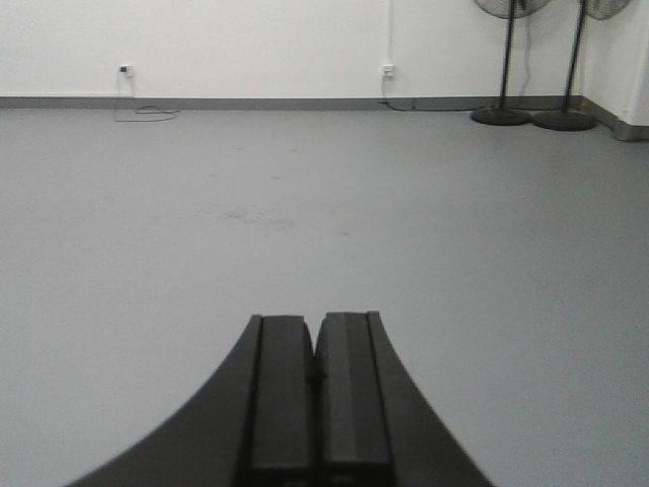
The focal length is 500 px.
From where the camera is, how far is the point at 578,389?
1.245 metres

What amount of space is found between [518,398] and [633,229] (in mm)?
1108

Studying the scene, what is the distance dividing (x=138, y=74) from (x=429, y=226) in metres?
2.775

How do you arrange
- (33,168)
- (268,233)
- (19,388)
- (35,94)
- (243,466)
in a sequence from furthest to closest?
(35,94) → (33,168) → (268,233) → (19,388) → (243,466)

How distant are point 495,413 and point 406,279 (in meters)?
0.580

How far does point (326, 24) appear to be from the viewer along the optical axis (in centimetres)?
346.3

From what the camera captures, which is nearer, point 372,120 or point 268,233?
point 268,233

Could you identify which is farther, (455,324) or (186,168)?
(186,168)

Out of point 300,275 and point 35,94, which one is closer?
point 300,275

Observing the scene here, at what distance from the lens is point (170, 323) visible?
1519 mm

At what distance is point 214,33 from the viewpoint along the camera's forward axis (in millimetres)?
3597

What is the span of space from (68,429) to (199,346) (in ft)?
1.222

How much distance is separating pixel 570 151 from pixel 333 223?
59.88 inches

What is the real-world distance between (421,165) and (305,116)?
1.225 meters

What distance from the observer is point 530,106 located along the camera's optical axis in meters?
3.472

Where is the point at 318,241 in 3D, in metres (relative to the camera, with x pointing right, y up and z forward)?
(0.026, -0.083, 1.949)

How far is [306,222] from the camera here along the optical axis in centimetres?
209.7

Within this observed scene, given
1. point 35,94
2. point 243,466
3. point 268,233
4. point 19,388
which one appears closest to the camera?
point 243,466

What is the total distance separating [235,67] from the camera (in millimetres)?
3686

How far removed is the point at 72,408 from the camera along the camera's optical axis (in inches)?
48.49

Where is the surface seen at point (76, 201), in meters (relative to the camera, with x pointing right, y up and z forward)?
(-1.109, 0.091, 2.368)

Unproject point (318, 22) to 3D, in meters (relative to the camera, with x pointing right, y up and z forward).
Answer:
(0.045, 1.367, 3.466)

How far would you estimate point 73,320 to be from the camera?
1.547 m
